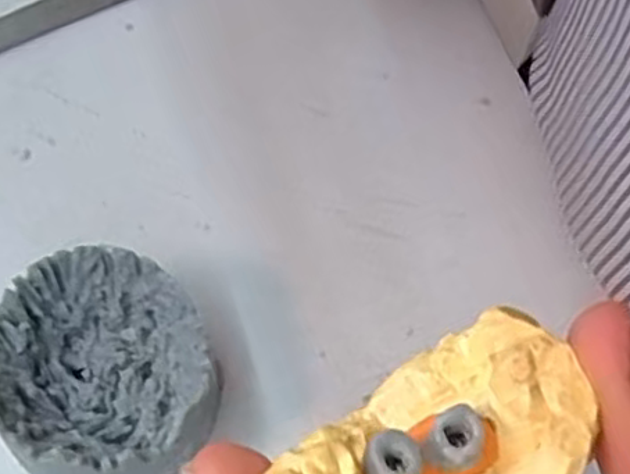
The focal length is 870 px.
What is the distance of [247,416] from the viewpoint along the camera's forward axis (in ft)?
0.68

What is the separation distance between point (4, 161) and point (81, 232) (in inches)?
1.25

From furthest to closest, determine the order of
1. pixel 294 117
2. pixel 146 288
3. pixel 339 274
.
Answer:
pixel 294 117, pixel 339 274, pixel 146 288

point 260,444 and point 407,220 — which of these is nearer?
point 260,444

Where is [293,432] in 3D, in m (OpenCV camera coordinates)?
(-0.005, 0.047, 0.205)

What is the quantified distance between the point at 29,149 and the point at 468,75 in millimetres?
127

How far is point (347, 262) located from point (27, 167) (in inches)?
3.60

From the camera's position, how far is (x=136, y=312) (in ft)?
0.67

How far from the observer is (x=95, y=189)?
0.771ft

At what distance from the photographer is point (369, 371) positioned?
0.705 feet

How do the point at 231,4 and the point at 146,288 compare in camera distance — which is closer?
the point at 146,288

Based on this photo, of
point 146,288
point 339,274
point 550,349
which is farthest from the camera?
point 339,274

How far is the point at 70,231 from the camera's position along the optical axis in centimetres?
22.8

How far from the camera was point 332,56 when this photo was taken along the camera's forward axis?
26.7cm

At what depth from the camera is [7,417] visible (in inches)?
6.92

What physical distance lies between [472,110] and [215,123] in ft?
0.24

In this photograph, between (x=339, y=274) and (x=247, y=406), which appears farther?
(x=339, y=274)

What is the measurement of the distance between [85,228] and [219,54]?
0.07 m

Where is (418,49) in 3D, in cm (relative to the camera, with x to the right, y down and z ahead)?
(2.9, -5.4, 26.9)

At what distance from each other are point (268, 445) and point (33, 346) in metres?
0.06

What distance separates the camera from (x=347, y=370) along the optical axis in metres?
0.21

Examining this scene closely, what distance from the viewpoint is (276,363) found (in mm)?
215

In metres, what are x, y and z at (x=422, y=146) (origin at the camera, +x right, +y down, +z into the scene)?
(0.029, -0.024, 0.253)
